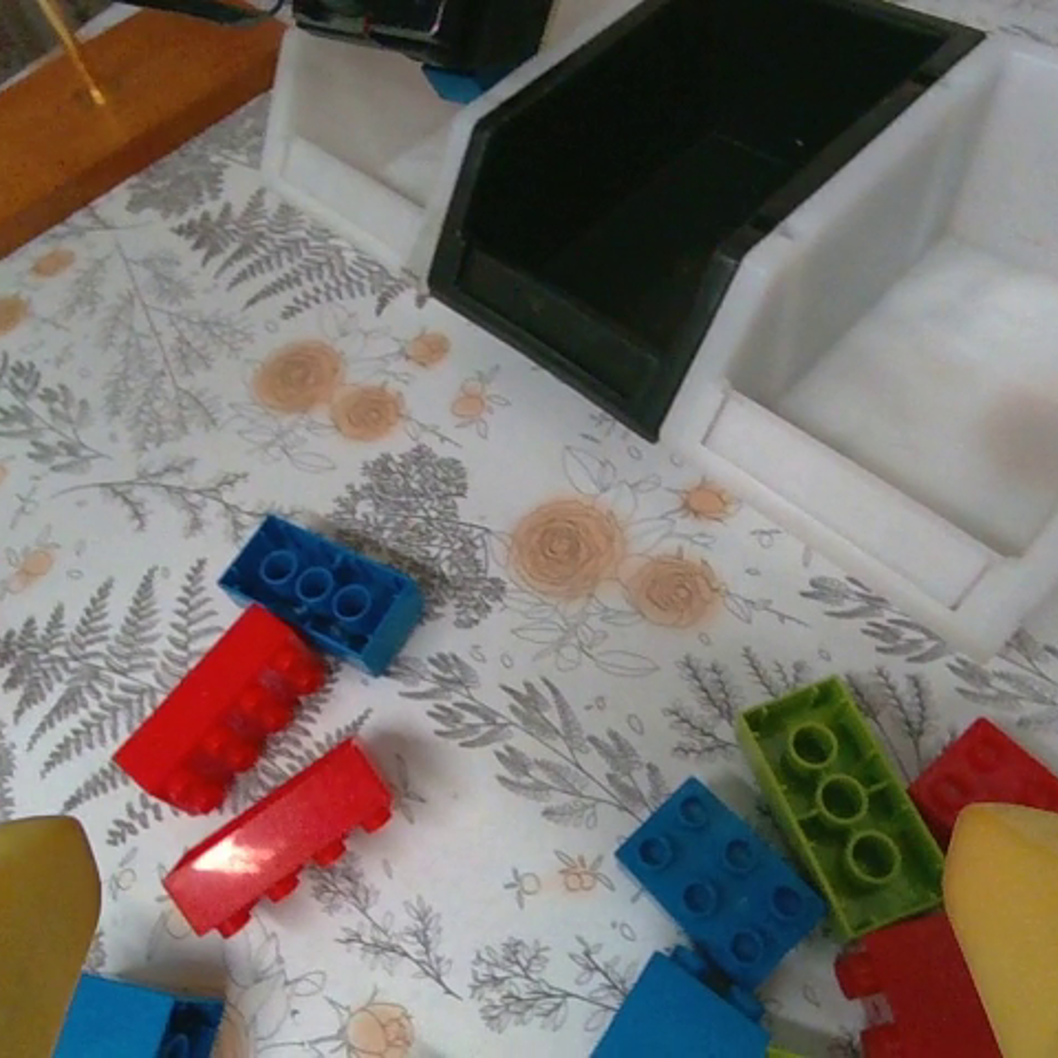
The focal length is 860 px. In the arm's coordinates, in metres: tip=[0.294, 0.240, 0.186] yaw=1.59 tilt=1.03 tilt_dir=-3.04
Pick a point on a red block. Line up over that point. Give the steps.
Red block: at (252, 858)
Going straight down, the gripper lands at: (613, 997)
Error right in the image ≈ -0.095 m
Error up in the image ≈ 0.035 m
Image right, in the arm's axes = (cos(yaw), sin(yaw)) = (cos(1.59), sin(1.59)) = (-0.019, 1.000)
Image up, in the arm's axes = (-sin(yaw), cos(yaw)) = (-1.000, -0.019)
Move = error right · image right + error up · image up = -0.095 · (-0.019, 1.000) + 0.035 · (-1.000, -0.019) = (-0.033, -0.096) m
New position = tip + move = (0.294, 0.240) + (-0.033, -0.096) = (0.261, 0.144) m
Length of the move = √((-0.033)² + (-0.096)²) = 0.102 m
Lined up before moving (within 0.02 m)? 0.102 ≥ 0.02, so no
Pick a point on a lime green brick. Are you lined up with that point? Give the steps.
Lime green brick: at (845, 814)
Going straight down, the gripper lands at: (613, 997)
Error right in the image ≈ 0.068 m
Error up in the image ≈ 0.042 m
Image right, in the arm's axes = (cos(yaw), sin(yaw)) = (cos(1.59), sin(1.59)) = (-0.019, 1.000)
Image up, in the arm's axes = (-sin(yaw), cos(yaw)) = (-1.000, -0.019)
Move = error right · image right + error up · image up = 0.068 · (-0.019, 1.000) + 0.042 · (-1.000, -0.019) = (-0.043, 0.067) m
New position = tip + move = (0.294, 0.240) + (-0.043, 0.067) = (0.251, 0.307) m
Length of the move = √((-0.043)² + 0.067²) = 0.080 m
Lined up (within 0.02 m)? 0.080 ≥ 0.02, so no
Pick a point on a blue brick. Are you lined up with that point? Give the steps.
Blue brick: at (351, 605)
Going straight down, the gripper lands at: (613, 997)
Error right in the image ≈ -0.078 m
Error up in the image ≈ 0.120 m
Image right, in the arm's axes = (cos(yaw), sin(yaw)) = (cos(1.59), sin(1.59)) = (-0.019, 1.000)
Image up, in the arm's axes = (-sin(yaw), cos(yaw)) = (-1.000, -0.019)
Move = error right · image right + error up · image up = -0.078 · (-0.019, 1.000) + 0.120 · (-1.000, -0.019) = (-0.119, -0.080) m
New position = tip + move = (0.294, 0.240) + (-0.119, -0.080) = (0.175, 0.160) m
Length of the move = √((-0.119)² + (-0.080)²) = 0.143 m
Lined up (within 0.02 m)? 0.143 ≥ 0.02, so no
